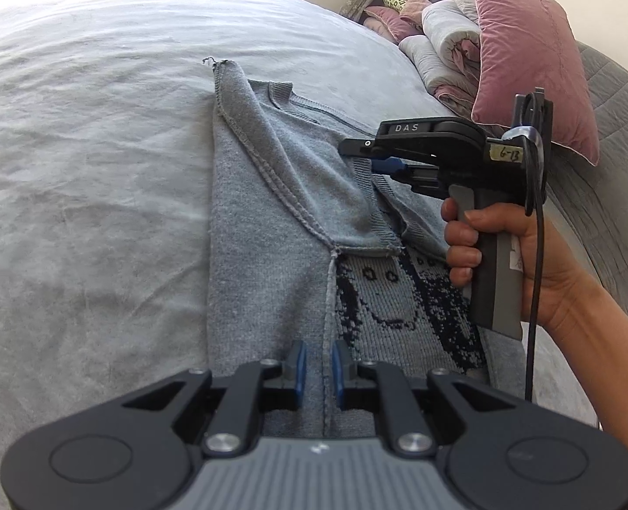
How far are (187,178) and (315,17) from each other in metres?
0.91

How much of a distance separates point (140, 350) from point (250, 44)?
18.33 inches

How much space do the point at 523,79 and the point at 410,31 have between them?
0.98 meters

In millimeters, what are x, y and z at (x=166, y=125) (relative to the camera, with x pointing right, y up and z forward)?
(-118, 105, 229)

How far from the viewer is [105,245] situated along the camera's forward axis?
0.15 metres

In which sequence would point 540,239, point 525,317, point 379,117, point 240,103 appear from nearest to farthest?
point 540,239, point 525,317, point 240,103, point 379,117

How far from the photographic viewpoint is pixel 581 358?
166 mm

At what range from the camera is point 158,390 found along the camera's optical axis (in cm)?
7.6

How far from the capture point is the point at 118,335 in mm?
129

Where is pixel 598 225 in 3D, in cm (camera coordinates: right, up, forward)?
(85.0, 10.2, 70.1)

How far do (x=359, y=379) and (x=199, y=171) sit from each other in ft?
0.59

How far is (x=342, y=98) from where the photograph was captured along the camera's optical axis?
0.43 m

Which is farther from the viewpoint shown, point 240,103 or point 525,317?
point 240,103

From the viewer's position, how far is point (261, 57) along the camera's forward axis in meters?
0.40

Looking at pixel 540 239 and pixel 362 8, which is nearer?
pixel 540 239

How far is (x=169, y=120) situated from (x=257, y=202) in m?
0.11

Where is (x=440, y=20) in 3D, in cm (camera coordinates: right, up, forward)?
(41.1, 78.4, 81.8)

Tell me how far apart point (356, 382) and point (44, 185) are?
0.676 ft

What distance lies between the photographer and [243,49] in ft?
1.29

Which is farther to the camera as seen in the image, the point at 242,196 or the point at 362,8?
the point at 362,8

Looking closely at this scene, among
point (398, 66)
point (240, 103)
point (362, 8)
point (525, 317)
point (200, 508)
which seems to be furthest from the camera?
point (362, 8)

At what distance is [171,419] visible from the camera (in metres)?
0.06

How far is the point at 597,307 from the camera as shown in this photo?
0.16 meters
